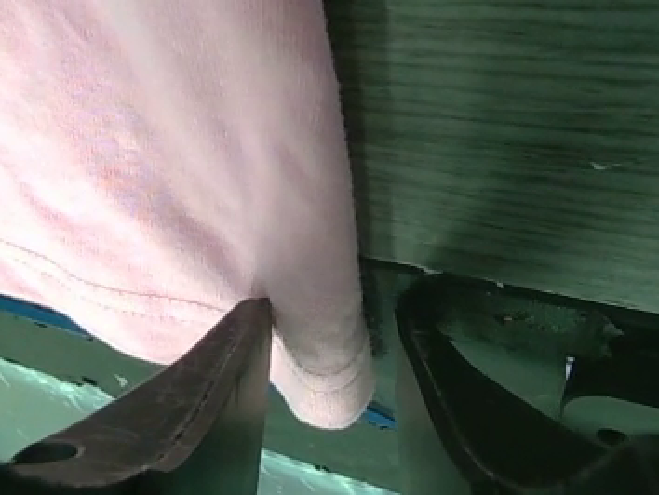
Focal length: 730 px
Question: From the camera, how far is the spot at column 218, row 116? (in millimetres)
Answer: Looks like 110 millimetres.

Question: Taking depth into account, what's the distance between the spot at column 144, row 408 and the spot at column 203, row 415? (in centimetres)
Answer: ~0.8 centimetres

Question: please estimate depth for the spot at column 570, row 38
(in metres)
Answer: Roughly 0.085 metres from the viewpoint.

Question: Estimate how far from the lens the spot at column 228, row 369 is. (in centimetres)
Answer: Somewhere near 10.4 centimetres.

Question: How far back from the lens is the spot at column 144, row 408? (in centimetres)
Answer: 8.9 centimetres.

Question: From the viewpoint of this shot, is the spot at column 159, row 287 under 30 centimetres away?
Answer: yes

